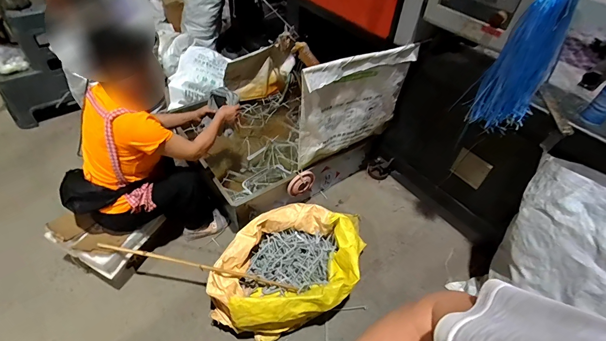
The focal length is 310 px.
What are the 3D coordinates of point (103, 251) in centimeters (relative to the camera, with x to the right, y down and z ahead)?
(-83.4, 34.0, 130.8)

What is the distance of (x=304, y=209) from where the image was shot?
1.563 m

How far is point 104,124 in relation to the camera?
3.612 feet

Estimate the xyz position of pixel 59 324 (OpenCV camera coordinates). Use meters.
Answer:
(-1.010, 0.641, 1.300)

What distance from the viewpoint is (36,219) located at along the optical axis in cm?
182.7

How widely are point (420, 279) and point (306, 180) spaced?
2.519 ft

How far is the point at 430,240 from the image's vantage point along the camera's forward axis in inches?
67.67

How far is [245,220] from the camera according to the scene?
1.585m

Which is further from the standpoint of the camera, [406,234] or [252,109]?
[252,109]

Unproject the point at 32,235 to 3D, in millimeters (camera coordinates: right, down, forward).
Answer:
(-1515, 364, 1753)

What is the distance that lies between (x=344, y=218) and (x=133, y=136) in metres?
0.952

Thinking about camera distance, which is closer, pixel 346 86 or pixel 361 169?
pixel 346 86

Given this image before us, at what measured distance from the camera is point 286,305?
3.773ft

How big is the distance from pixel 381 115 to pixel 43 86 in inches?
87.18

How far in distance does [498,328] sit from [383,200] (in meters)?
1.700

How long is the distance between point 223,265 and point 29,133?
1.887 m

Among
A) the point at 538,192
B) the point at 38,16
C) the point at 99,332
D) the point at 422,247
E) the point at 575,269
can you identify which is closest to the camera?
the point at 575,269

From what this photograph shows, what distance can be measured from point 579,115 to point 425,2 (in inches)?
27.86

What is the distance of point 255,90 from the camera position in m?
2.205

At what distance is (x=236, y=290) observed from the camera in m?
1.278

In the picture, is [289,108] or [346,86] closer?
[346,86]

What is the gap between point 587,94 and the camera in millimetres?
1201

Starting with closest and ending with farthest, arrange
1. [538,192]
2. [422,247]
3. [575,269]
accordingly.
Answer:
[575,269] < [538,192] < [422,247]
